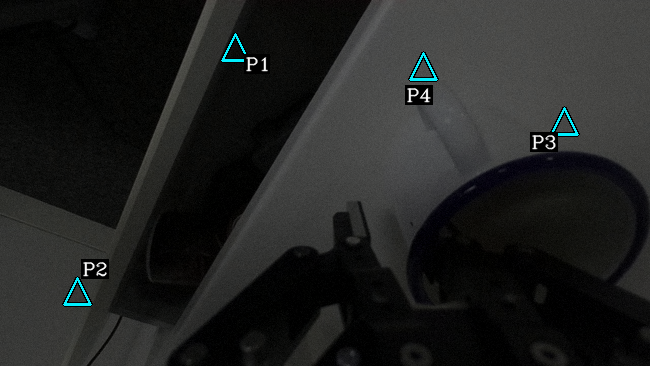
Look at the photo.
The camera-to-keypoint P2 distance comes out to 1099 millimeters.
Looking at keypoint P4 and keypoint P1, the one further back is keypoint P1.
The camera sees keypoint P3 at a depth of 206 millimeters.
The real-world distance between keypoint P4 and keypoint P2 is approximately 1258 millimeters.
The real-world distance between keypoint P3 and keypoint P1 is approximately 278 millimeters.
